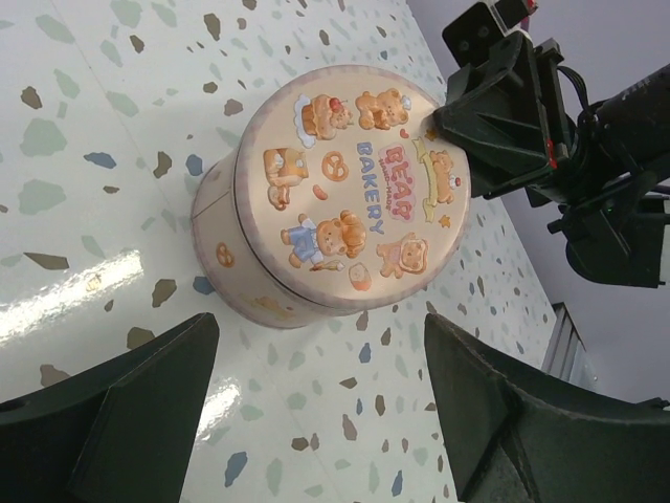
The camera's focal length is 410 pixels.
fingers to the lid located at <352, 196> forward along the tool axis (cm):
8.2
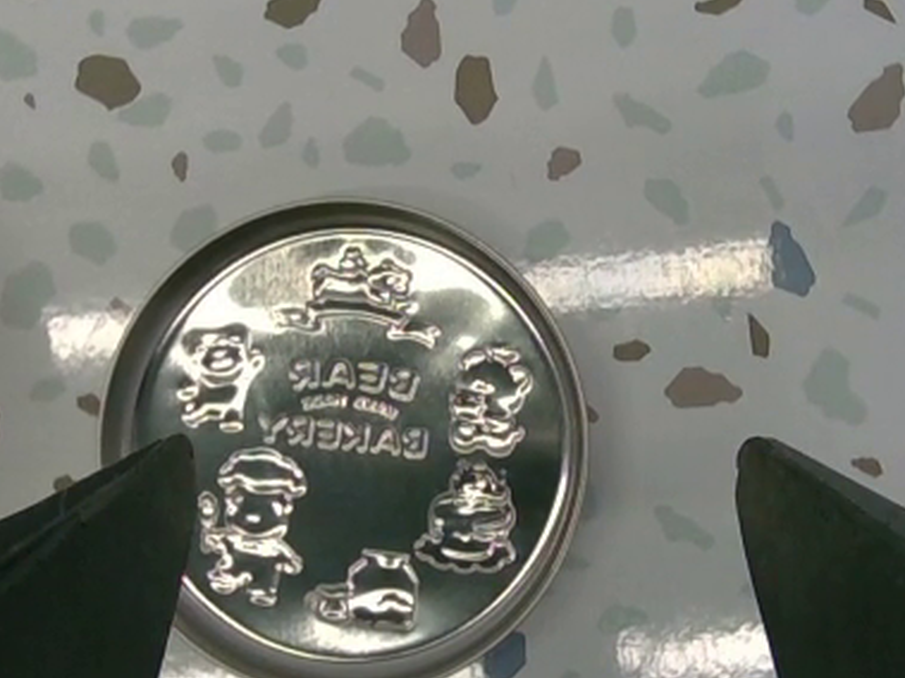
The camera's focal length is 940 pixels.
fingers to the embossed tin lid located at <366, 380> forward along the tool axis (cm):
8.5
